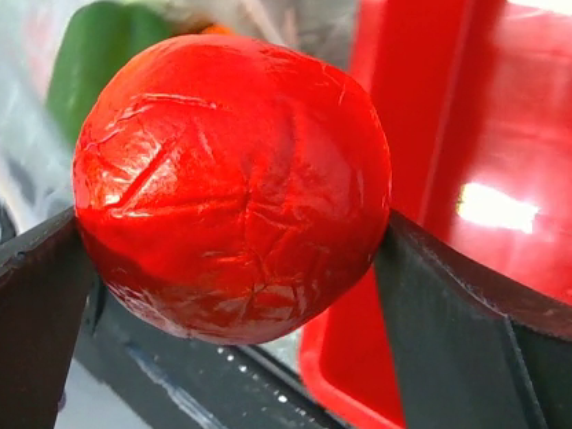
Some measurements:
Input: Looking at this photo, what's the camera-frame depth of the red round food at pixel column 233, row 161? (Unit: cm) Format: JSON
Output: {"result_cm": 10.8}
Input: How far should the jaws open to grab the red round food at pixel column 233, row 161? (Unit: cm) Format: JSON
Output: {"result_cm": 7.0}
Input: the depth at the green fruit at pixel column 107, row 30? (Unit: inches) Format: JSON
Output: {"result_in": 11.6}
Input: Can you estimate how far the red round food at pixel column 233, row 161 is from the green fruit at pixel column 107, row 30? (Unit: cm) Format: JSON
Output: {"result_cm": 21.2}
